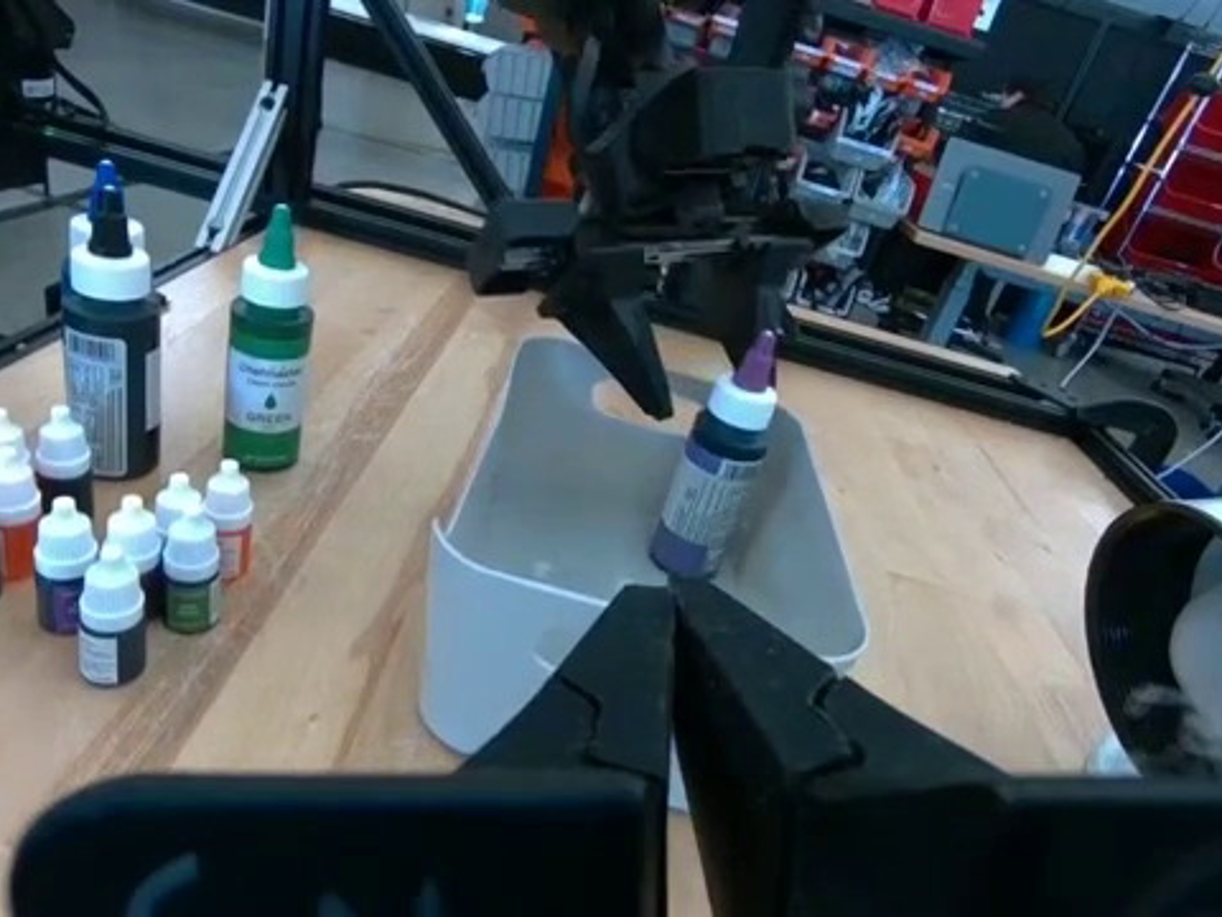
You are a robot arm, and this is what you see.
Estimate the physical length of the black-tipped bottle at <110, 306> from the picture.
11.8 cm
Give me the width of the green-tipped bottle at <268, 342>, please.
3.3 cm
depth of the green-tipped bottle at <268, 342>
35.5 cm
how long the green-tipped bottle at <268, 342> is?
11.8 cm
